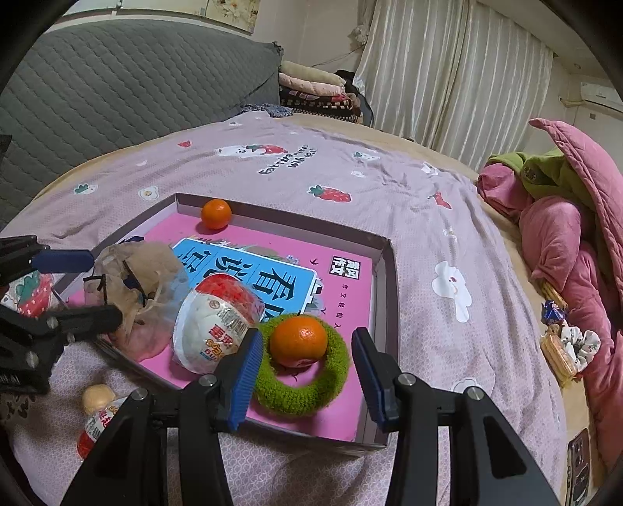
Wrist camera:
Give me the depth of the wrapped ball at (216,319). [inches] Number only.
5.1
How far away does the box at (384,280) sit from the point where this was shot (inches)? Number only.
9.3
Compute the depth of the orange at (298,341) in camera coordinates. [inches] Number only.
5.6
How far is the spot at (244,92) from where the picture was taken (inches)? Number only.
41.9
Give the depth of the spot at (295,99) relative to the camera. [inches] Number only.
58.5
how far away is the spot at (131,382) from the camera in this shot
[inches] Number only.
5.0
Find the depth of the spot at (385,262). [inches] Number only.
10.0
